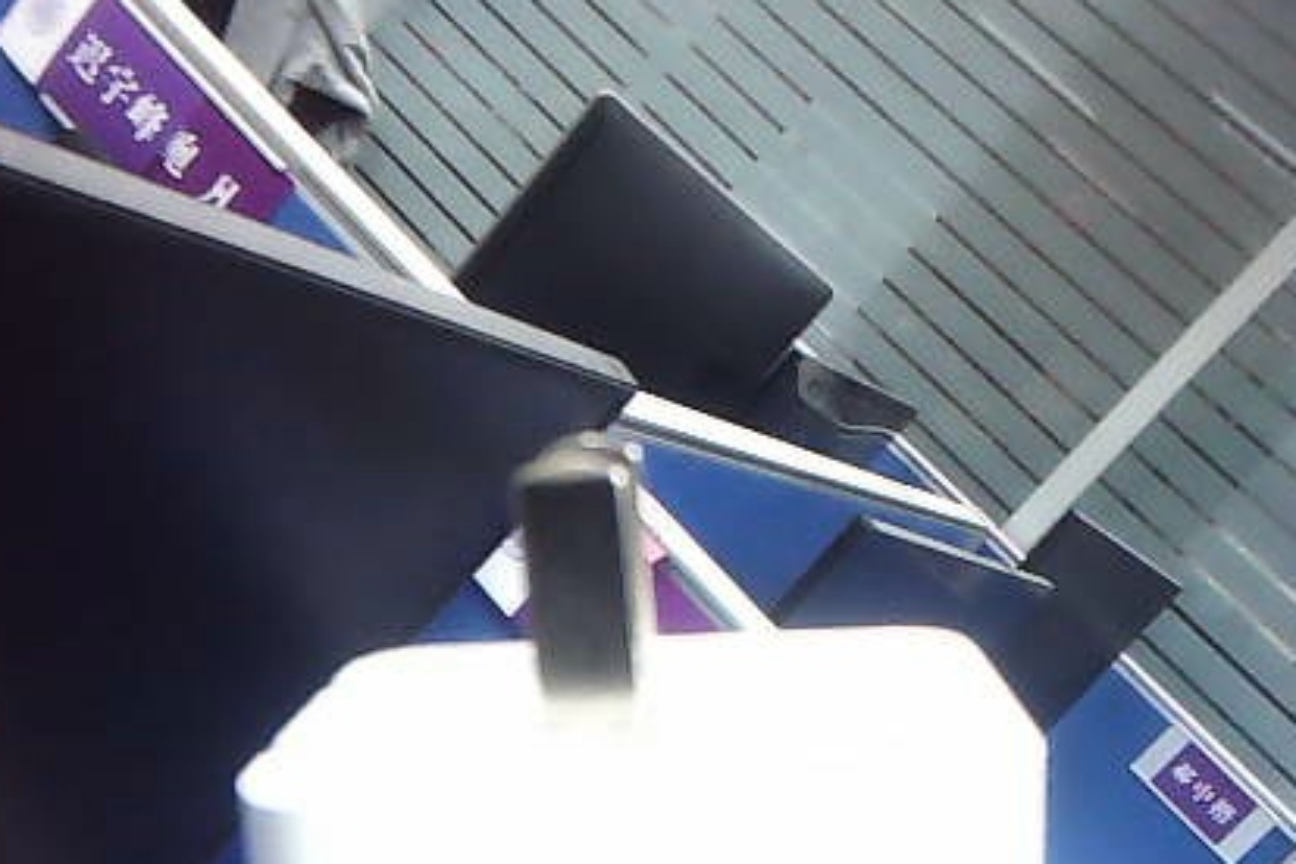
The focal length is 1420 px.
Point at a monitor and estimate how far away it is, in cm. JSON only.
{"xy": [624, 252], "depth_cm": 121.4}
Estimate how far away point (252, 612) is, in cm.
48.9
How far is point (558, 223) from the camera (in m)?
1.18
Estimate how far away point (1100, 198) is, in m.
1.79
